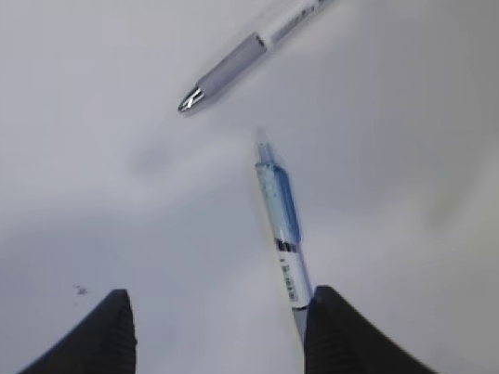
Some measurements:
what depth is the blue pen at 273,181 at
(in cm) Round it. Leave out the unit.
25
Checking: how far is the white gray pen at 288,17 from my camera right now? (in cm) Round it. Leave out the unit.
23
